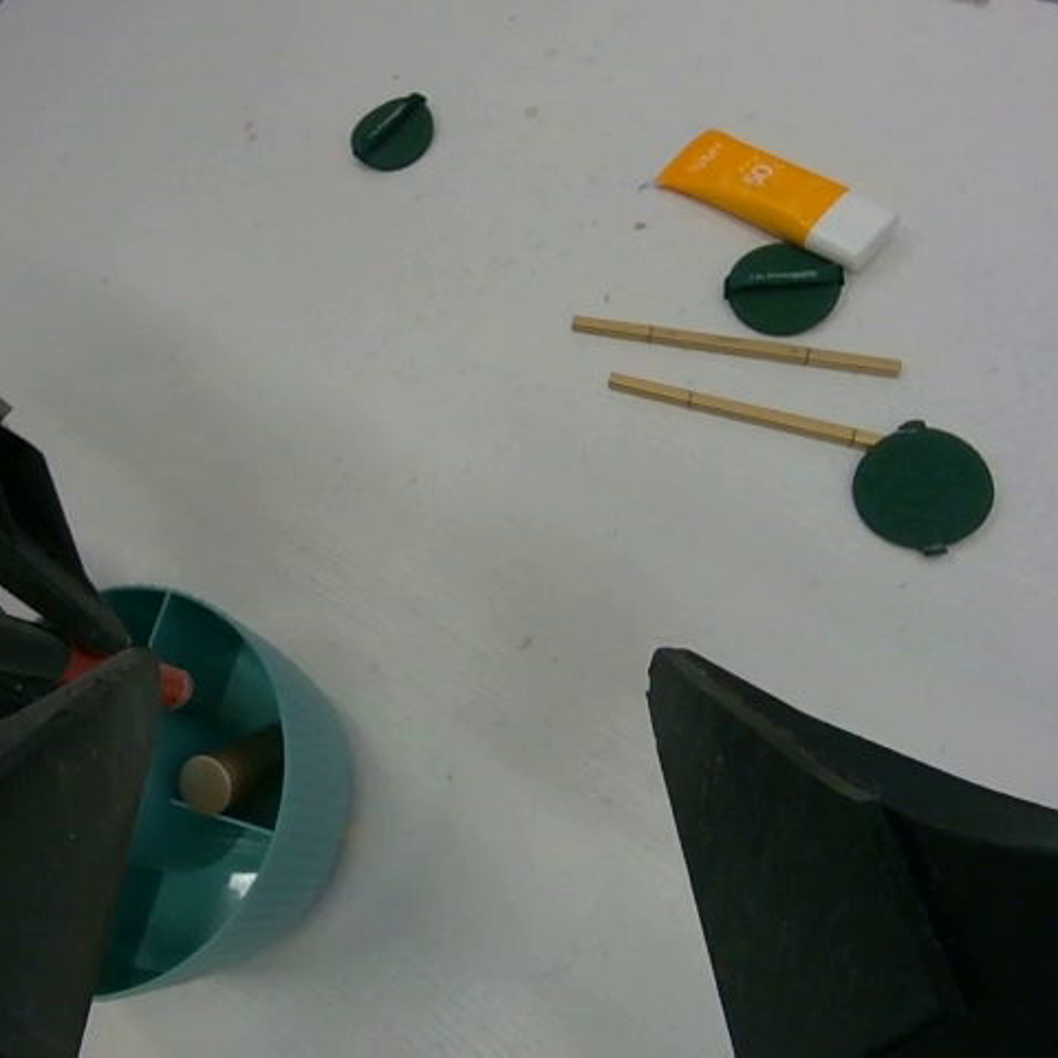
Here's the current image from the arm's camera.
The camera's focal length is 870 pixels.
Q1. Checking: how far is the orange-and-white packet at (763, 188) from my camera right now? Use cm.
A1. 42.7cm.

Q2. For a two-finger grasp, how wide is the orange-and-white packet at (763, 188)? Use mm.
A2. 35mm.

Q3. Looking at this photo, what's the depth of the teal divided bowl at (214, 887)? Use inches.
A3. 14.3in.

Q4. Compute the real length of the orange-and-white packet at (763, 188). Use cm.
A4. 11.4cm.

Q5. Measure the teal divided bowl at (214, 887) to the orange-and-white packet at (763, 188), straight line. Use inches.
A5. 16.4in.

